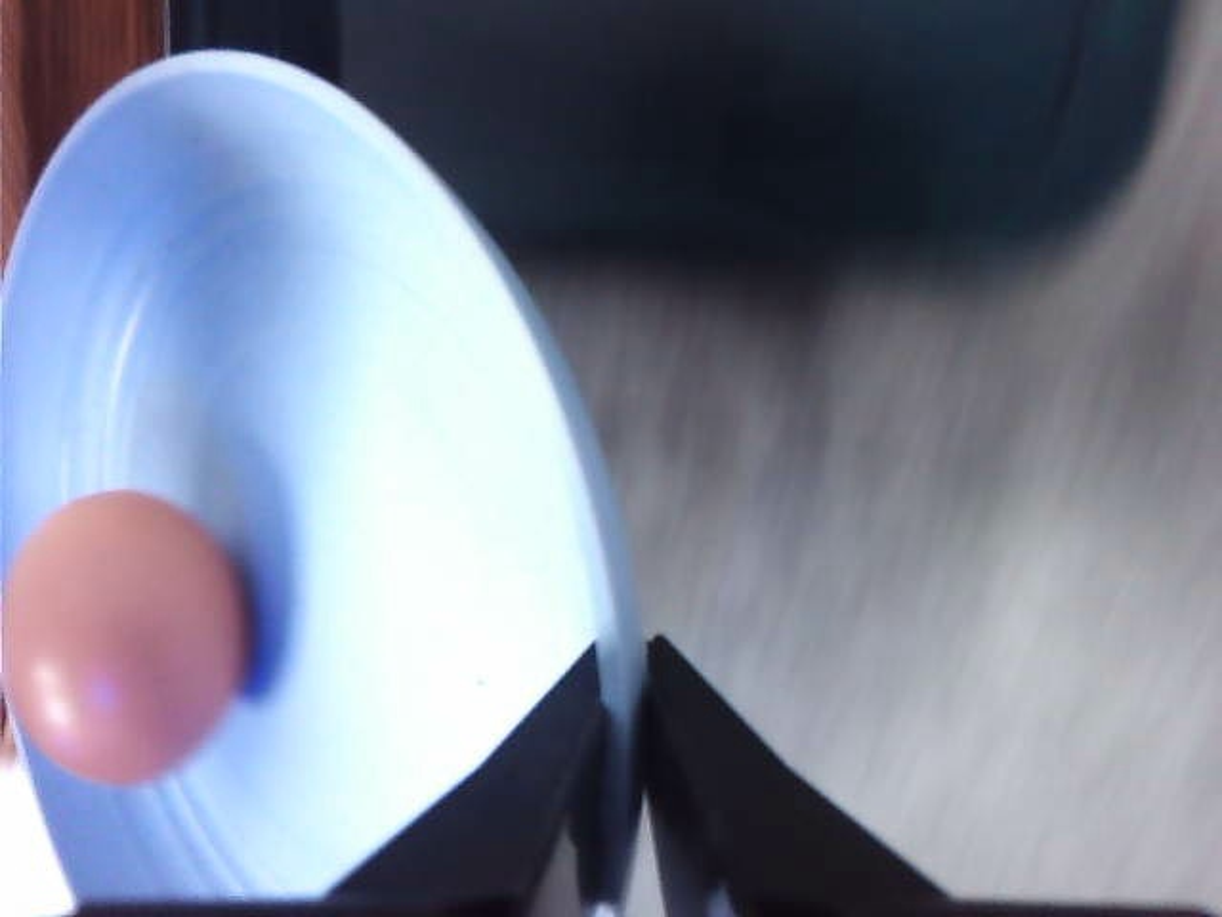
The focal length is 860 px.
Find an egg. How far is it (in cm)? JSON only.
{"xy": [125, 619], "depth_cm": 16.1}
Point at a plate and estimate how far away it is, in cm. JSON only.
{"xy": [270, 333], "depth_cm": 16.6}
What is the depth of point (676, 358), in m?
0.190
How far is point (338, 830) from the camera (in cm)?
16.5
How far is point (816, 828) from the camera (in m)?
0.075
